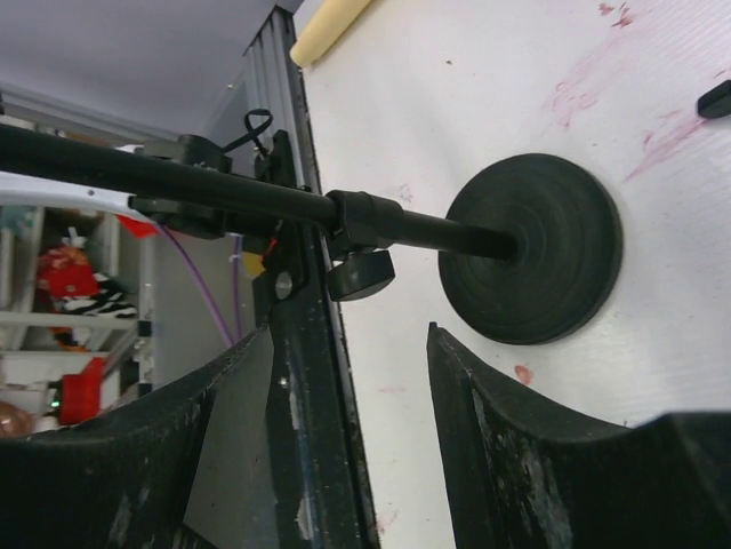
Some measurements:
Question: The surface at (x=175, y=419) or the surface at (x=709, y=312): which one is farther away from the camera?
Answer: surface at (x=709, y=312)

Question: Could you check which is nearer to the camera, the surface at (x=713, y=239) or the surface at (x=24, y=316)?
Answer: surface at (x=713, y=239)

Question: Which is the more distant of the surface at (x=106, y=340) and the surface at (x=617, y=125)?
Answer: surface at (x=106, y=340)

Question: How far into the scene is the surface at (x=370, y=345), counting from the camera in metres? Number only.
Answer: 0.377

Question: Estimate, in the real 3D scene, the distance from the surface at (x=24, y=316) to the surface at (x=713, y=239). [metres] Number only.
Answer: 2.105

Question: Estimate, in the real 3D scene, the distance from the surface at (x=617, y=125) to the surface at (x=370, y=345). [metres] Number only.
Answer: 0.236

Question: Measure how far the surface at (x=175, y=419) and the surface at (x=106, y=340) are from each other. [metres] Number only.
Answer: 2.328

